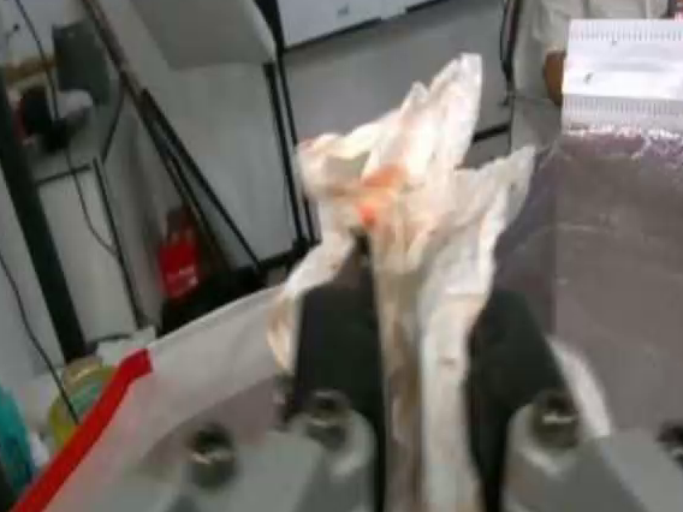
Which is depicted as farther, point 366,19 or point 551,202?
point 366,19

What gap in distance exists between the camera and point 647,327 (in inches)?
11.57

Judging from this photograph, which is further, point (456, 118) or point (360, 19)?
point (360, 19)

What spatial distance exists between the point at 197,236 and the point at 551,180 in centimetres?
263.4

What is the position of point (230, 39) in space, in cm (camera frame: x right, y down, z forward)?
(-30.3, -44.7, 162.1)

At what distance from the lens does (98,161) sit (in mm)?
1690

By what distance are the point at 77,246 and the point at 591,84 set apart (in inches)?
61.23

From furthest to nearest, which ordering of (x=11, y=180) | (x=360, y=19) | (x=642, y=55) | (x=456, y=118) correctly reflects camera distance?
(x=360, y=19), (x=11, y=180), (x=642, y=55), (x=456, y=118)

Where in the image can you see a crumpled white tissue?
(413, 198)

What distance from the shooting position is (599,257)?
12.07 inches

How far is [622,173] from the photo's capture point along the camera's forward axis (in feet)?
0.958

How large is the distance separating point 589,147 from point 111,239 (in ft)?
5.354

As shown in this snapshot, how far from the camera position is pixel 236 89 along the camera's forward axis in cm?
280.0

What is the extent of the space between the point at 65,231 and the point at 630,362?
5.048 feet

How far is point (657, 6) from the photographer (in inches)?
70.28

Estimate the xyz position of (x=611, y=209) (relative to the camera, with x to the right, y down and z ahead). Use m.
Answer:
(0.140, -0.018, 0.299)

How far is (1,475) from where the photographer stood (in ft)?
2.497

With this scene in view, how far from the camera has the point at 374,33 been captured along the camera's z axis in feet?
9.409
